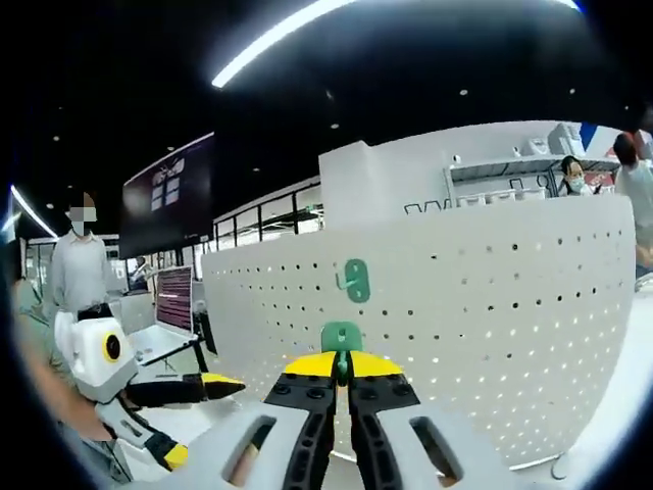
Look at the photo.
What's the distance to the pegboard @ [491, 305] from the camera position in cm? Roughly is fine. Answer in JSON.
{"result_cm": 15}

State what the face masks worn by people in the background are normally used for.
Covering the nose and mouth to limit spreading germs

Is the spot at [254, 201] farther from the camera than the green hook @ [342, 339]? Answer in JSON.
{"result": true}

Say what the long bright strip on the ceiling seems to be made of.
It seems to be a light fixture with a glowing plastic or glass cover.

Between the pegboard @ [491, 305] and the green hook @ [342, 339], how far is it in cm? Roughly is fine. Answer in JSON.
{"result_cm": 14}

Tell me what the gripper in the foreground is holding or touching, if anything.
The gripper's yellow-tipped jaws are holding a small green piece with a rounded top.

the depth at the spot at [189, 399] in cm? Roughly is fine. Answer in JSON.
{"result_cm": 14}

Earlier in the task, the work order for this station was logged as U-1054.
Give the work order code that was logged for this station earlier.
The work order was logged as U-1054.

